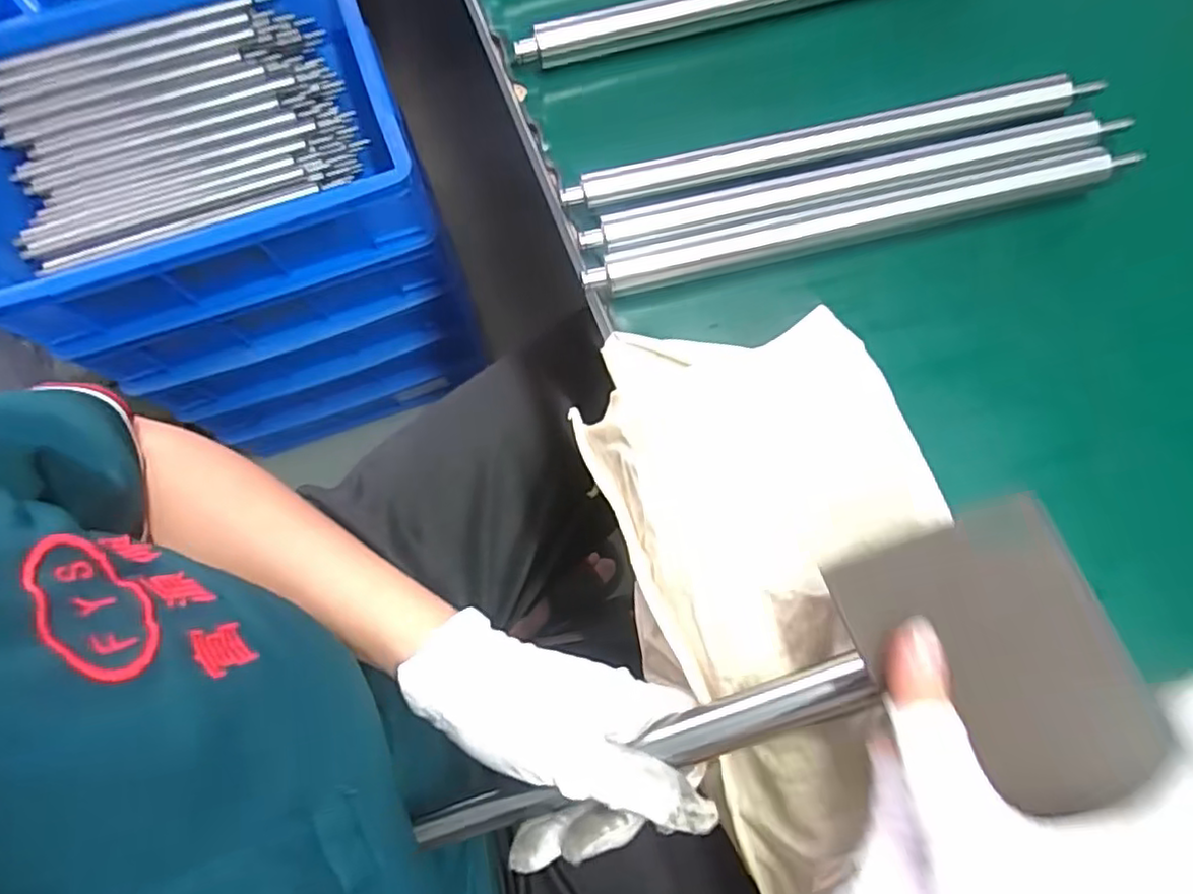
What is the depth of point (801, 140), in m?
0.310
